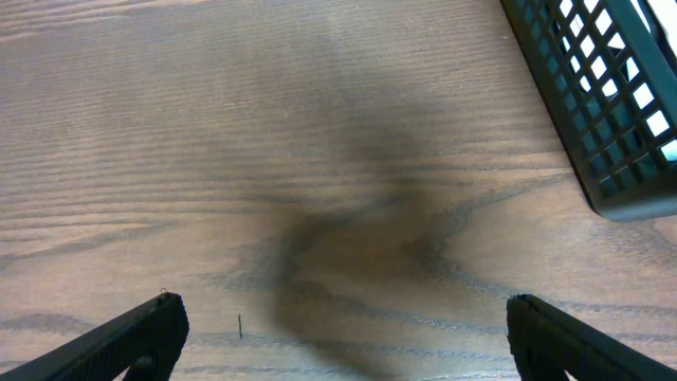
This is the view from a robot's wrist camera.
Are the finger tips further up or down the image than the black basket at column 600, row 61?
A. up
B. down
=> B
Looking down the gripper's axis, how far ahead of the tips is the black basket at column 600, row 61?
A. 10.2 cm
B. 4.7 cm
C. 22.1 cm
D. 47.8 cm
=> A
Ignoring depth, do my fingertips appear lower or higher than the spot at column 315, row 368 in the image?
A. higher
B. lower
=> A
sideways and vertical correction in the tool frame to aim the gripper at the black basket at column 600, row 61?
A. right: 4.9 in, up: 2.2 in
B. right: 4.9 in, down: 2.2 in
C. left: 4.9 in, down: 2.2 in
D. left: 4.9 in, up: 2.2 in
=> A
